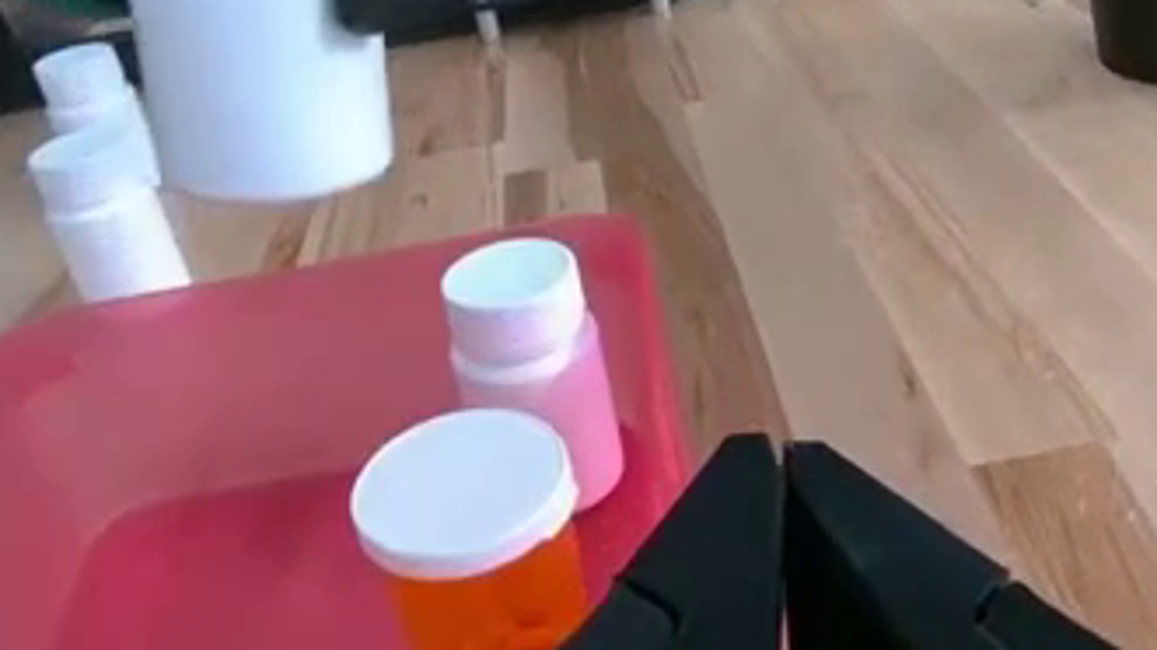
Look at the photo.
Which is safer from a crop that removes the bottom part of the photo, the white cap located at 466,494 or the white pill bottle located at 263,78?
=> the white pill bottle
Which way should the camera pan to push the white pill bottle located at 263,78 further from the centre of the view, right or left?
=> right
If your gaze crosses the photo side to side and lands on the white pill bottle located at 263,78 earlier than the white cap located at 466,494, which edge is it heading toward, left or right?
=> right
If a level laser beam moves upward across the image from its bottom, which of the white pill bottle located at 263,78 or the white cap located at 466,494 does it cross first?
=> the white cap
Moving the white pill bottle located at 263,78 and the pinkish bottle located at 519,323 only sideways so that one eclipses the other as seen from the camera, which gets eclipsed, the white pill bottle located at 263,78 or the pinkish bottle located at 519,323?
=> the pinkish bottle
